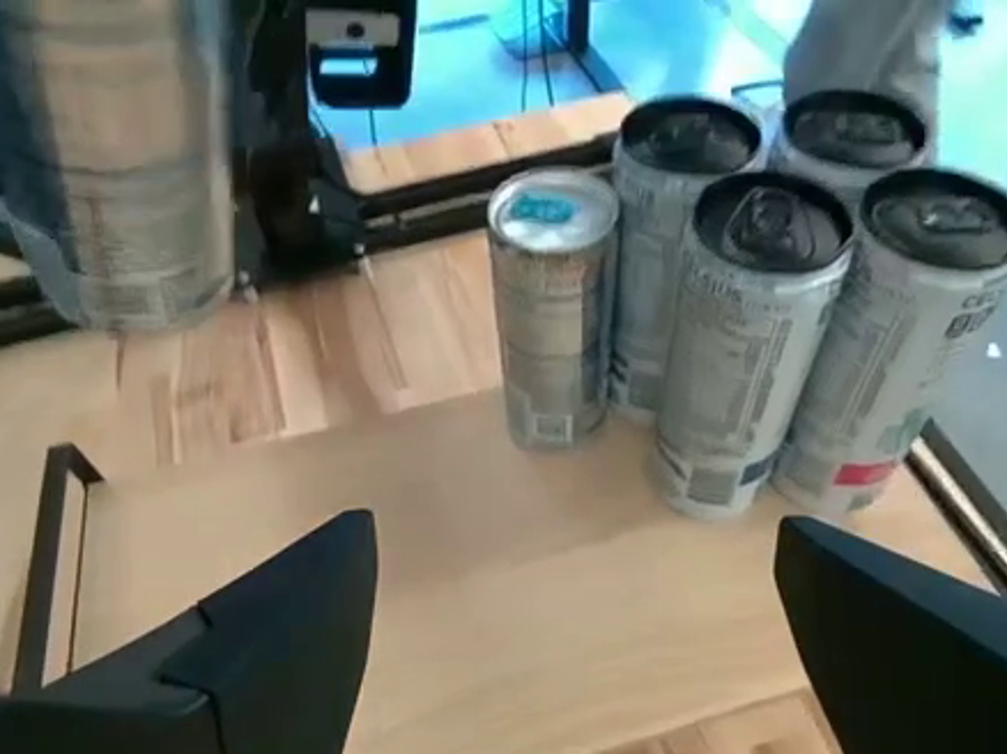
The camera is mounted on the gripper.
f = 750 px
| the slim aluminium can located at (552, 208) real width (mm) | 48 |
